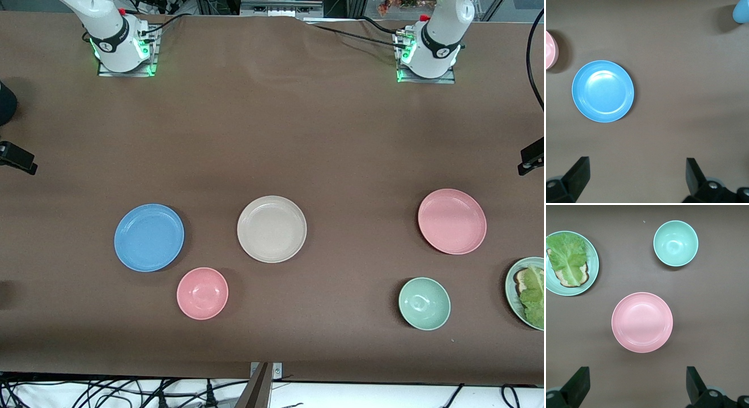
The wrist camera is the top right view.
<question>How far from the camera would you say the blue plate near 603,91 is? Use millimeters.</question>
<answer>Estimated at 539 mm.</answer>
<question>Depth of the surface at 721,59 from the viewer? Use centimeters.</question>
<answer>I'd estimate 51.1 cm.</answer>
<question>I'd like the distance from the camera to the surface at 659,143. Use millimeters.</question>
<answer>564 mm.</answer>
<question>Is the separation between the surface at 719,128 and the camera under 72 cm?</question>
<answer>yes</answer>
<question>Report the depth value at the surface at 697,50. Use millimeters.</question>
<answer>Looks like 510 mm.</answer>
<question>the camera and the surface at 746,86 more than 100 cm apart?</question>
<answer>no</answer>
